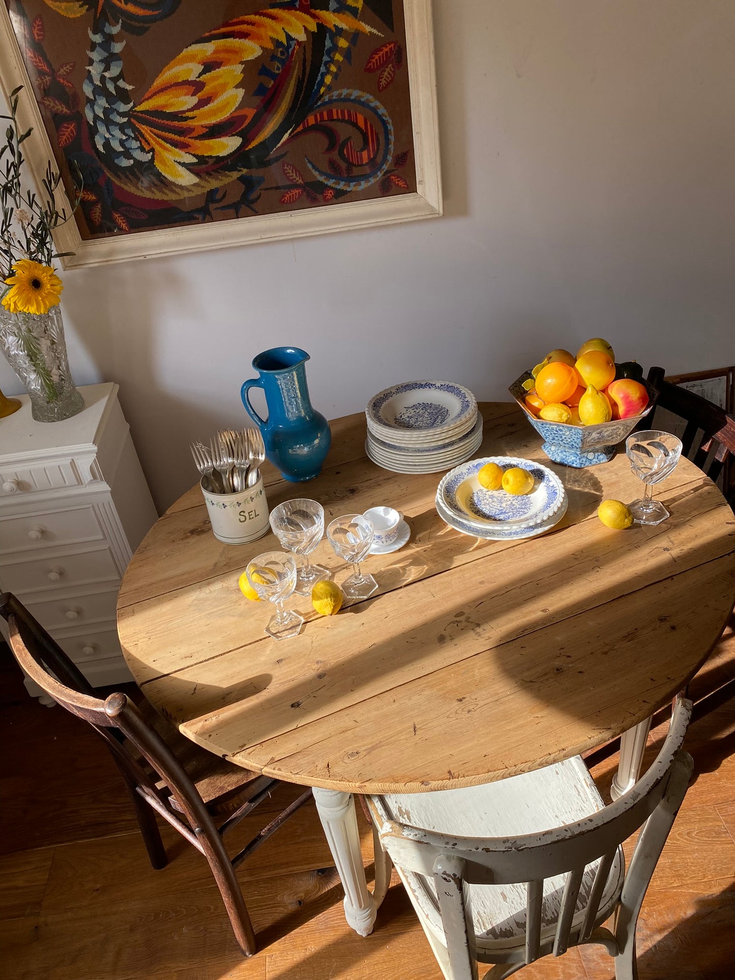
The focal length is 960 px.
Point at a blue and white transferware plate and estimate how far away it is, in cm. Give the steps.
Location: (498, 529)
Endpoints: (444, 523), (556, 525)
Apparent size = sqrt((556 - 444)**2 + (525 - 523)**2) = 112 px
Real size ~ 19.4 cm
Distance = focal length * real size / apparent size = 960 * 19.4 / 112 = 166.3 cm
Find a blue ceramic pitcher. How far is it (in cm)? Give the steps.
Location: (288, 414)
Endpoints: (271, 348), (306, 479)
Apparent size = sqrt((306 - 271)**2 + (479 - 348)**2) = 136 px
Real size ~ 25.5 cm
Distance = focal length * real size / apparent size = 960 * 25.5 / 136 = 180.0 cm
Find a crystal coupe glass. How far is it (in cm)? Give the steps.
Location: (301, 537)
Endpoints: (293, 500), (310, 595)
Apparent size = sqrt((310 - 293)**2 + (595 - 500)**2) = 97 px
Real size ~ 16.6 cm
Distance = focal length * real size / apparent size = 960 * 16.6 / 97 = 164.3 cm
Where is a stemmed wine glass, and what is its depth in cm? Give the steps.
Location: (652, 470)
Endpoints: (647, 523), (654, 429)
Apparent size = sqrt((654 - 647)**2 + (523 - 429)**2) = 94 px
Real size ~ 16.7 cm
Distance = focal length * real size / apparent size = 960 * 16.7 / 94 = 170.6 cm
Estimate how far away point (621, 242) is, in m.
2.28
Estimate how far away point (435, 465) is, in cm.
184.1
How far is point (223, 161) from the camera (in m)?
2.00
